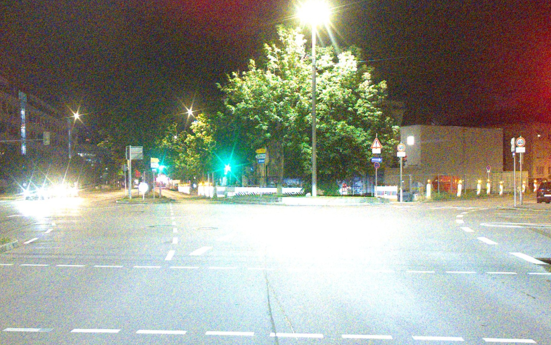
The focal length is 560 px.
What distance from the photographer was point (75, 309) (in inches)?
265

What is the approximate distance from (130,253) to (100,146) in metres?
49.6

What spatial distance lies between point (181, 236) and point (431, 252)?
23.4ft

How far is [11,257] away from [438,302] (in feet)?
28.1

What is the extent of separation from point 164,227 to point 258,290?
11347mm

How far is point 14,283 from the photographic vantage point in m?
8.52

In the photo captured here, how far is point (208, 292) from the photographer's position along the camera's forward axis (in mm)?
7699

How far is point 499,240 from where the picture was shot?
14.2 m

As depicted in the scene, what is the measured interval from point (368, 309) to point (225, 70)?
3743 centimetres

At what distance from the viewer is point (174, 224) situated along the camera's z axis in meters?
19.6

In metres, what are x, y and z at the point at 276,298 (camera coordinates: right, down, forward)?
(0.02, 1.60, 7.42)

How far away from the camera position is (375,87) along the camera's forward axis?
45371 millimetres

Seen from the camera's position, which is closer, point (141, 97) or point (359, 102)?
point (359, 102)

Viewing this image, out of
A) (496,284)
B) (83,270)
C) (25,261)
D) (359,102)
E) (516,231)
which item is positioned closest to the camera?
(496,284)

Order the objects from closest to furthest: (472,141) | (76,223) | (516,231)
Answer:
1. (516,231)
2. (76,223)
3. (472,141)

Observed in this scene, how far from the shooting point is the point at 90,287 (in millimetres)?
7949

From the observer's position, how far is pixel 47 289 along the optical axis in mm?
7984

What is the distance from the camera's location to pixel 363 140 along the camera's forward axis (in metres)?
43.8

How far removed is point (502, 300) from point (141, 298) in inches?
187

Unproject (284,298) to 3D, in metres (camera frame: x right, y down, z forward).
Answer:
(0.12, 1.62, 7.48)

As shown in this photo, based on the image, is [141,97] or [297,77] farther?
[141,97]

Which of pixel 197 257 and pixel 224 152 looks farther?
pixel 224 152

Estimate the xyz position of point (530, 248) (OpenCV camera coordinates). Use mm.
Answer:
(5733, 1636, 12512)
